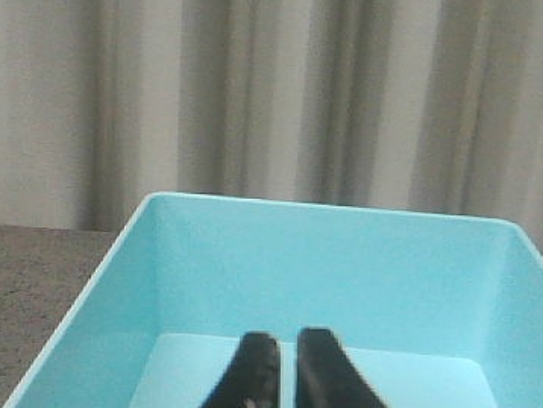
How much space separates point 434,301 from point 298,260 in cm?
9.5

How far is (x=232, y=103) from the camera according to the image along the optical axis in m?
0.703

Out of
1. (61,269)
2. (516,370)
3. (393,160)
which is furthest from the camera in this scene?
(393,160)

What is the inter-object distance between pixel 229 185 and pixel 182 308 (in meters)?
0.237

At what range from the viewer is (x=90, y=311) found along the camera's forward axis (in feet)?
1.158

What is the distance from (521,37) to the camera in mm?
654

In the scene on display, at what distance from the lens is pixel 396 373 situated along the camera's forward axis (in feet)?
1.585

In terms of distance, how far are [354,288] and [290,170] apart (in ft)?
0.668

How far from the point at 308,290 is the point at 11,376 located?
0.639 ft

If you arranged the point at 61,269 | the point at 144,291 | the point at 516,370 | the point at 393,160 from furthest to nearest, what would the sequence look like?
the point at 393,160, the point at 61,269, the point at 144,291, the point at 516,370

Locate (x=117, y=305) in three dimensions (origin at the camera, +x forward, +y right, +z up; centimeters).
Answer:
(40.2, -8.2, -5.4)

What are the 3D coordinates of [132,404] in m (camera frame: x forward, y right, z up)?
(0.436, -0.080, -0.116)

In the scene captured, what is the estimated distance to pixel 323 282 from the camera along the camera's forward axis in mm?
496

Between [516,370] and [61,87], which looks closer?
[516,370]

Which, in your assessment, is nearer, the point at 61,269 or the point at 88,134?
the point at 61,269

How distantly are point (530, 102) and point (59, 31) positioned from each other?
1.351ft

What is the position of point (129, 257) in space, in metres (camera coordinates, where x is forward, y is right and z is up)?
(0.426, -0.081, -0.030)

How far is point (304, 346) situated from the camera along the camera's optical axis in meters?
0.107

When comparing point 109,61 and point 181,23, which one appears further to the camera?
point 109,61

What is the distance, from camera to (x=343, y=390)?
0.090 meters

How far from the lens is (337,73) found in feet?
2.207

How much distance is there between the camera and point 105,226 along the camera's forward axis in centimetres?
73.1

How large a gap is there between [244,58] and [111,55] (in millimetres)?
121
